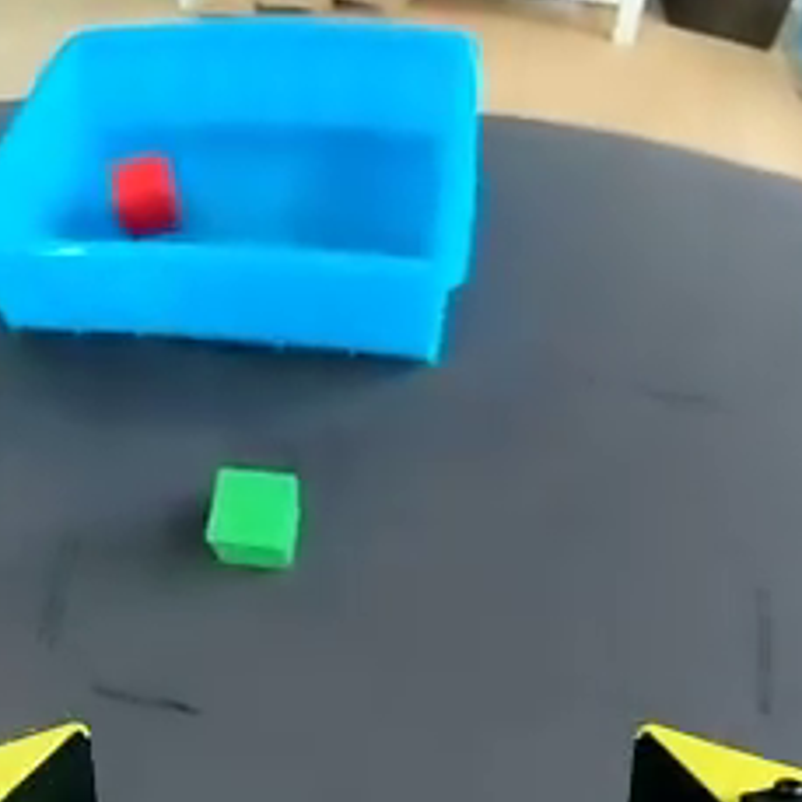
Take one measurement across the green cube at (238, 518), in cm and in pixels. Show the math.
Physical size ≈ 3.7 cm
Edge pixels: (204, 518), (302, 518)
Size in pixels = 302 - 204 = 98 px
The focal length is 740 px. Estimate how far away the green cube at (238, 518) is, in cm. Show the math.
Distance from the camera = focal length × physical size / size in pixels = 740 × 3.7 / 98 = 27.9 cm
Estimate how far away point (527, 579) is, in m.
0.30
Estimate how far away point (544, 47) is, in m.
1.49
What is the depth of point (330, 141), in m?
0.39
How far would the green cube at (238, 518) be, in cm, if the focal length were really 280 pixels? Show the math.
Distance from the camera = focal length × physical size / size in pixels = 280 × 3.7 / 98 = 10.6 cm
